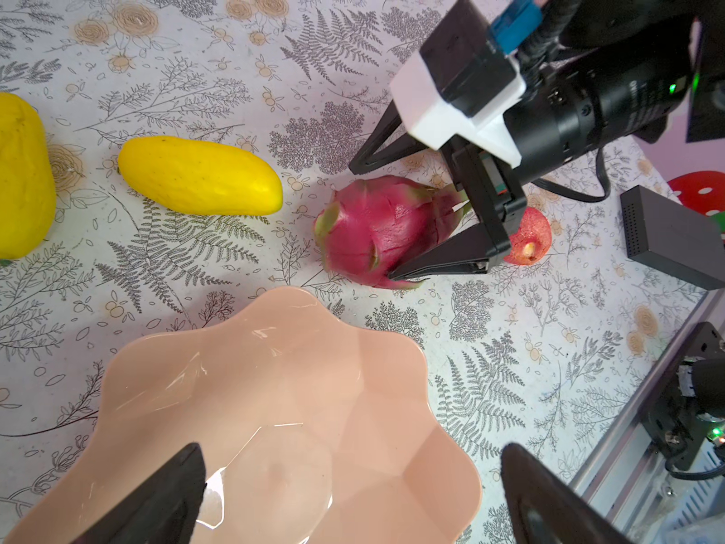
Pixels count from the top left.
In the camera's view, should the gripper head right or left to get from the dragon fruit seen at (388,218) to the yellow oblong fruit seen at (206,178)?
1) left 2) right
1

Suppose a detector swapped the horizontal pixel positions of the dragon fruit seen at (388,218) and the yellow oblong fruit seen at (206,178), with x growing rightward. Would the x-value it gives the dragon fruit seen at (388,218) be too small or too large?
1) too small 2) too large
1

